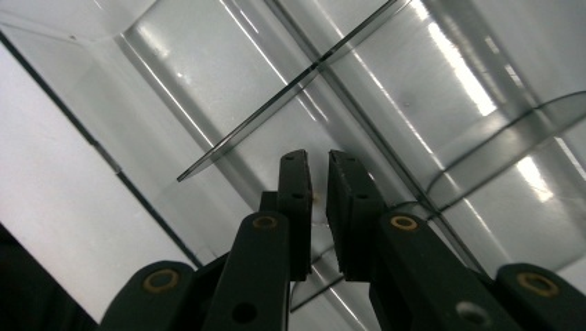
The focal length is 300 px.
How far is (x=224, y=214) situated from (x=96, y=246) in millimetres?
62

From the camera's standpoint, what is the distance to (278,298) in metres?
0.05

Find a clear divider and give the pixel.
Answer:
(290, 88)

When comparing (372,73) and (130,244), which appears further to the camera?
(130,244)

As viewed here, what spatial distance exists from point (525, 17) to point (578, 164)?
56mm

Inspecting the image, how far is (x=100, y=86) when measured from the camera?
11.7 centimetres

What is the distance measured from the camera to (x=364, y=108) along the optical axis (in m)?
0.11

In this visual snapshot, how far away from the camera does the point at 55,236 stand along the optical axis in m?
0.13

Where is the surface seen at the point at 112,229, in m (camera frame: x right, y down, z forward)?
(-0.078, 0.028, 0.130)

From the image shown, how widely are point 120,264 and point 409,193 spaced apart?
0.418 feet

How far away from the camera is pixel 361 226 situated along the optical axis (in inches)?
2.87

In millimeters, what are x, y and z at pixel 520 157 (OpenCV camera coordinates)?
(84, -3, 109)

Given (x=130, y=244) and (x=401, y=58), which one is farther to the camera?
(x=130, y=244)

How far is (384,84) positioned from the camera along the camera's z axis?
0.355 feet

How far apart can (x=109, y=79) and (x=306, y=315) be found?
12.6 cm

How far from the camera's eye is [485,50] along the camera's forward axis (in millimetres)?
103

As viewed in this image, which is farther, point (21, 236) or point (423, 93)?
point (21, 236)

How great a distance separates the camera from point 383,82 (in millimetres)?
108
